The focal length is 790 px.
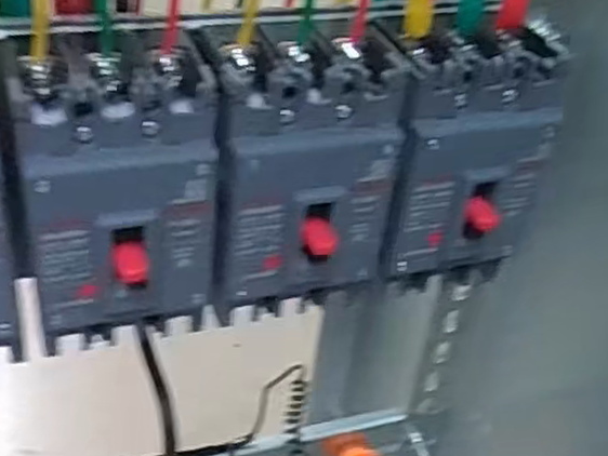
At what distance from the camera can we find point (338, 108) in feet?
1.087

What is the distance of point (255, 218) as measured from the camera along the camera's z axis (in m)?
0.335

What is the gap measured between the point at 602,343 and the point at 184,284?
0.359 metres

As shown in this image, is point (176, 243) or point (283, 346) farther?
point (283, 346)

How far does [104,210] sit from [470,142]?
6.33 inches

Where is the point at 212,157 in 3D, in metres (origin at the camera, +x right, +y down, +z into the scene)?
(-0.036, -0.028, 0.310)

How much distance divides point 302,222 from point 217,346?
35.69 inches

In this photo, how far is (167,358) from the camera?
1201mm

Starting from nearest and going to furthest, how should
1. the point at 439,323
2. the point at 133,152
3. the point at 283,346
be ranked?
the point at 133,152, the point at 439,323, the point at 283,346

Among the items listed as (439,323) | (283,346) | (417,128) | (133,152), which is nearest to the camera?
(133,152)

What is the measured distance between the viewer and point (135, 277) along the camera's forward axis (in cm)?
31.7

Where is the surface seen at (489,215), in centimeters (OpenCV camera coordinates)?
(8.5, -0.6, 36.9)

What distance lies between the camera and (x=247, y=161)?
316mm

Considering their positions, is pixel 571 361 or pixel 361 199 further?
pixel 571 361

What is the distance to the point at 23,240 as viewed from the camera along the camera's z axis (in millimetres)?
305

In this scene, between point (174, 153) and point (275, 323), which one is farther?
point (275, 323)

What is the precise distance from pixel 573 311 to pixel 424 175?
286mm

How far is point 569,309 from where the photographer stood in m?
0.587

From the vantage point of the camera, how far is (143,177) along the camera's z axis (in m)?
0.301

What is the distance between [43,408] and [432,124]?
896mm

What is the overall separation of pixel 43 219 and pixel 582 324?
421mm

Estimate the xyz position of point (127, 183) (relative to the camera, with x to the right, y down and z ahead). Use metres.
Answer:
(-0.067, -0.017, 0.299)

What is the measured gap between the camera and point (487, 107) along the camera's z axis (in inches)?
14.12
